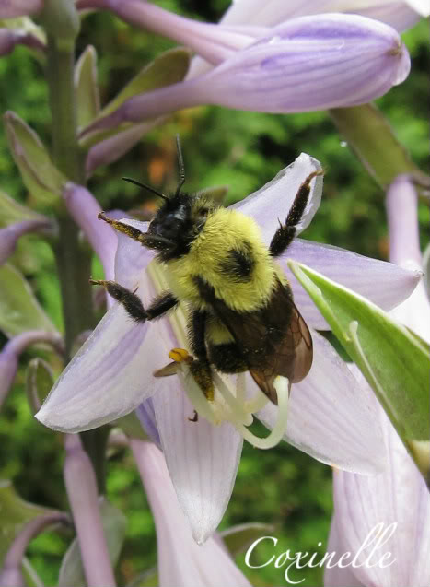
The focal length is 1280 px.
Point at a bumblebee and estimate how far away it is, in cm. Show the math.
Position in the image: (225, 287)
Edge pixels: (127, 178), (291, 382)
Size in pixels = sqrt((291 - 127)^2 + (382 - 178)^2) = 262 px
True size: about 2.0 cm
Distance = focal length * true size / size in pixels = 1280 * 2.0 / 262 = 9.8 cm
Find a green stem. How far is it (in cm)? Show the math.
Position in the image: (69, 229)
Edge pixels: (51, 34), (102, 491)
Size in pixels = sqrt((102 - 51)^2 + (491 - 34)^2) = 460 px
True size: about 4.5 cm
Distance = focal length * true size / size in pixels = 1280 * 4.5 / 460 = 12.5 cm
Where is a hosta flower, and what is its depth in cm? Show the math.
Position in the image: (208, 441)
Edge pixels: (53, 428), (418, 278)
Size in pixels = sqrt((418 - 53)^2 + (428 - 278)^2) = 395 px
True size: about 3.1 cm
Distance = focal length * true size / size in pixels = 1280 * 3.1 / 395 = 10.0 cm
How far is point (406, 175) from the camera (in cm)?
12.3
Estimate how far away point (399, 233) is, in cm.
11.8
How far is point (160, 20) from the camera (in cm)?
12.1
